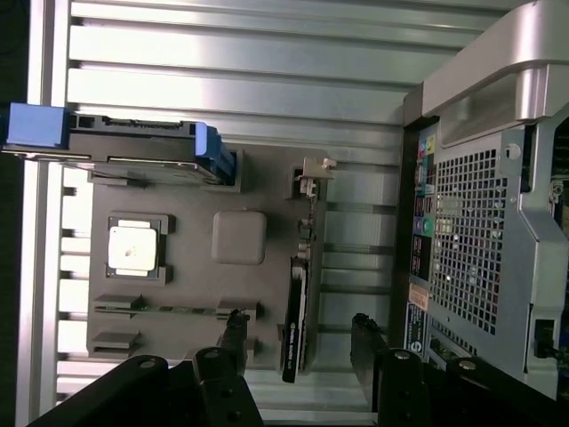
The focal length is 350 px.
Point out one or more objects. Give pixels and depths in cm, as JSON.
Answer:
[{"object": "narrow green memory stick", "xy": [178, 310], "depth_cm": 32.1}, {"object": "hard drive", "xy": [133, 148], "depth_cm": 17.8}, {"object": "square processor chip", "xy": [133, 246], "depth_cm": 31.1}, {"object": "computer case", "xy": [481, 240], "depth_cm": 22.0}, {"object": "slotted aluminium table", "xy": [222, 89], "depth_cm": 33.3}, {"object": "grey parts holder", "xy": [267, 294], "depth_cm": 33.4}]

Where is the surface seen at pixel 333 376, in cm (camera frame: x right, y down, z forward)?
(4.9, 15.7, 34.4)

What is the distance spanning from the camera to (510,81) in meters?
0.20

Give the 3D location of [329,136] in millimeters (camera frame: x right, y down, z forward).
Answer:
(44, -78, 337)

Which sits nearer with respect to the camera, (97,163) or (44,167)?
(97,163)

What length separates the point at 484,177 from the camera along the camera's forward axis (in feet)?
0.72

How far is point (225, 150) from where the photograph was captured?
0.24 metres

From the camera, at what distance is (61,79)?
329mm

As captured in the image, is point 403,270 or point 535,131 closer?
point 535,131

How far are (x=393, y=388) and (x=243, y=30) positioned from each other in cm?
33.8

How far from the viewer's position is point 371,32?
1.100 ft

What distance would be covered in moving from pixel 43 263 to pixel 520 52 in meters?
0.41

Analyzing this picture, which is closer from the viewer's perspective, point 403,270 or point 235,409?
point 235,409

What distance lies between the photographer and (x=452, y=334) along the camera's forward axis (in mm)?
249

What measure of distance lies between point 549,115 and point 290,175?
0.575ft

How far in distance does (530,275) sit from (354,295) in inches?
7.17

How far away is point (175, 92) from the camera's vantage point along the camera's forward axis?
0.33m

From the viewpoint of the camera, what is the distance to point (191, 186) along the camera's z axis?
324 millimetres
